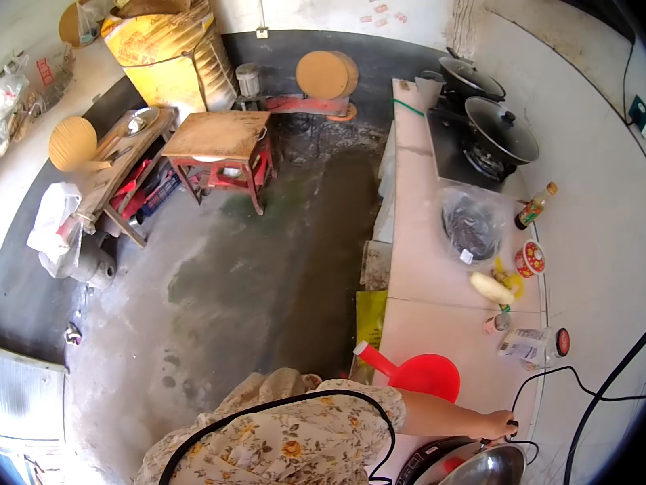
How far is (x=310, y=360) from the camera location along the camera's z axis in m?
1.227

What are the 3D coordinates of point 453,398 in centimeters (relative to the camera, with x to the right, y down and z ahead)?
(30.6, 36.0, 43.7)

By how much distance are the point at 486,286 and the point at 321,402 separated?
0.602 metres

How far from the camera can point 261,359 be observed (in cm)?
125.3

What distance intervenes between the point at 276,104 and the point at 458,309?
1891 mm

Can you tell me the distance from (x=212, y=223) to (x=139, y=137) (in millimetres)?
768

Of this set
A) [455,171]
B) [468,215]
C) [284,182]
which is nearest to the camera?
[468,215]

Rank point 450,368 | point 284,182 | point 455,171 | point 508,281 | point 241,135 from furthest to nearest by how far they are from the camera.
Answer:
point 284,182, point 241,135, point 455,171, point 508,281, point 450,368

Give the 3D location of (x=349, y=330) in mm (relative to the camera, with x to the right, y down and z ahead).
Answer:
(146, 475, 1295)

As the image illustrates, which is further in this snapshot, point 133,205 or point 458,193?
point 133,205

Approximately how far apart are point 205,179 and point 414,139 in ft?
4.713

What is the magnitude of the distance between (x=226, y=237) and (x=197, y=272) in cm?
29.9

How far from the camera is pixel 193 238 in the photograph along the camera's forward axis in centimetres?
151.3

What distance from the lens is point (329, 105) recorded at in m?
1.711

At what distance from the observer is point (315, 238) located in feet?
5.177

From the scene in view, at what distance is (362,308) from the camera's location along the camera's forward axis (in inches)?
51.66

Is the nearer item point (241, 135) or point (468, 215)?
point (468, 215)

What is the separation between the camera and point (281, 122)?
198.7 cm

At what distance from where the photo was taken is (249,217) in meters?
1.634

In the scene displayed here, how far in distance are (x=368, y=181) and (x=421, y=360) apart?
1452mm

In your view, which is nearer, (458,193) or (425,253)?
(458,193)

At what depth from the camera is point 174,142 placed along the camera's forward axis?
1118 mm

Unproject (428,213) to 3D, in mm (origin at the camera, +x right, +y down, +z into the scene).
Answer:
(327, -86, 722)
